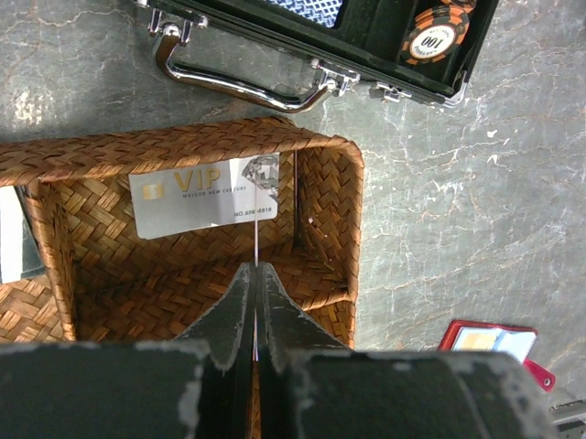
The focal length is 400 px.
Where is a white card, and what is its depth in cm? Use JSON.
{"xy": [197, 197], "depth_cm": 23.0}
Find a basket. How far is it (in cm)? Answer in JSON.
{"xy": [127, 287], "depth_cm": 24.8}
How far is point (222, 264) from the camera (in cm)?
26.7
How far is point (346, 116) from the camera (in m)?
0.28
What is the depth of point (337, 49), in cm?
21.6
